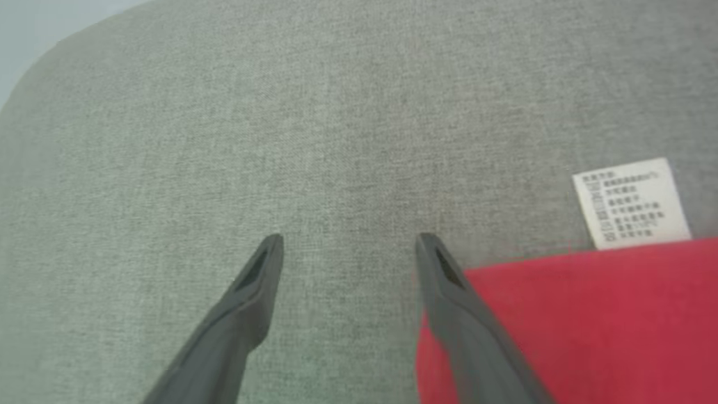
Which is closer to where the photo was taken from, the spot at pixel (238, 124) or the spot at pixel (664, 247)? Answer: The spot at pixel (664, 247)
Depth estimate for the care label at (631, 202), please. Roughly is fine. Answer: 10 centimetres
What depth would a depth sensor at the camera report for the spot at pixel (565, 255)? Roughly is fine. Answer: 10 centimetres
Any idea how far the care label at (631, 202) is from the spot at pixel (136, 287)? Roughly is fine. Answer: 18 centimetres
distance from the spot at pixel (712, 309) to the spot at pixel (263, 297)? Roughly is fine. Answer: 12 centimetres
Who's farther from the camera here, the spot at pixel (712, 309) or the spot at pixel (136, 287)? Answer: The spot at pixel (136, 287)
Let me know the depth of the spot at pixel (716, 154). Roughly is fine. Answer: 10 centimetres
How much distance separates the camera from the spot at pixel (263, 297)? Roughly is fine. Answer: 8 centimetres
